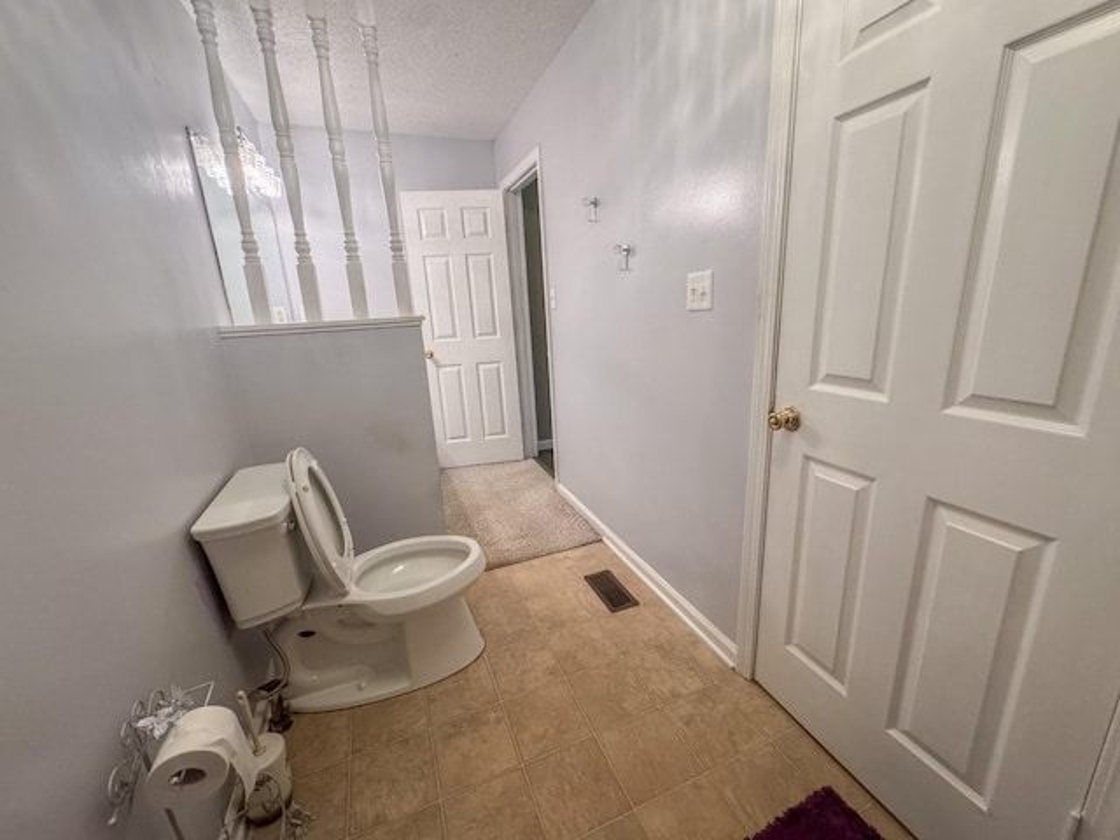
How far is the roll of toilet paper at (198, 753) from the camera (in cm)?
69.1
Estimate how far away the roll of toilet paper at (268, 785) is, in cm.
108.5
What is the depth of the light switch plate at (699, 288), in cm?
141.2
